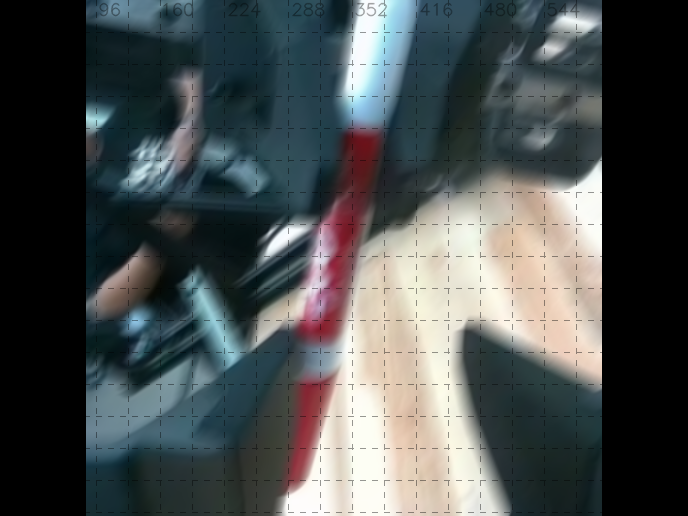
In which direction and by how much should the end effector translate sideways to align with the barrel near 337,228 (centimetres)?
left: 1.0 cm
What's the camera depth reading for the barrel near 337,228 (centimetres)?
approximately 9.8 cm
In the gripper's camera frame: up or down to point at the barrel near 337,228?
up
